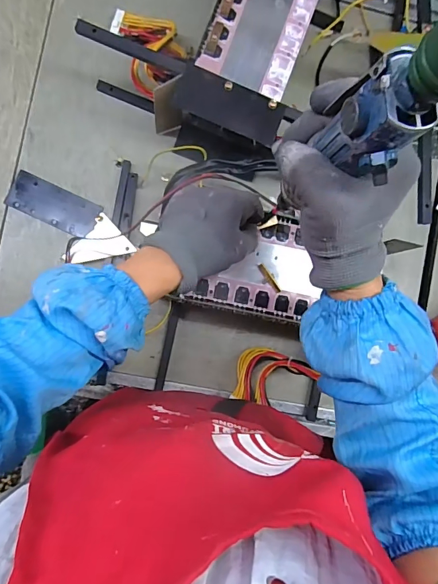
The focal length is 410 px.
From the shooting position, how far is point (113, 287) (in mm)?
331

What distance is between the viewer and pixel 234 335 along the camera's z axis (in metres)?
0.572

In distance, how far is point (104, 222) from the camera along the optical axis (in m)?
0.543

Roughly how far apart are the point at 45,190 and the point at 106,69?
188 millimetres

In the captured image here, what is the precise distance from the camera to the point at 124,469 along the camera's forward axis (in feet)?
0.736

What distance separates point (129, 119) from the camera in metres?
0.563

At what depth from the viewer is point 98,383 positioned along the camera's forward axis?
1.793 ft

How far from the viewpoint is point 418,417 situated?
277 millimetres

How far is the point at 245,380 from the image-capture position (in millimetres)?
545

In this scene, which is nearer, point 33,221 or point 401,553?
point 401,553

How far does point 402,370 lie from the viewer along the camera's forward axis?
0.272 metres

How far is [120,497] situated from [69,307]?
0.489ft

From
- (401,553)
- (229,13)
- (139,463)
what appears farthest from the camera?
(229,13)

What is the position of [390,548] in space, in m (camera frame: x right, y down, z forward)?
(0.117, 0.175, 0.276)

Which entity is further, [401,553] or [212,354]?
[212,354]

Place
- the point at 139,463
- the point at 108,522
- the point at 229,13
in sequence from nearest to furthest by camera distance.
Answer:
1. the point at 108,522
2. the point at 139,463
3. the point at 229,13

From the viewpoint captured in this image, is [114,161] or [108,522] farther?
[114,161]

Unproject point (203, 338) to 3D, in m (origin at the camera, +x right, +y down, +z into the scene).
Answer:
(-0.021, 0.065, 0.566)

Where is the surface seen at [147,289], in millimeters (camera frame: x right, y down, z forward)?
(-61, -2, 349)

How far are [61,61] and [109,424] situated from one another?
512 mm

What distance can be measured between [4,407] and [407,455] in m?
0.280

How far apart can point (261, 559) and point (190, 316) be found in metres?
0.397

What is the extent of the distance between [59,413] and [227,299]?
270mm
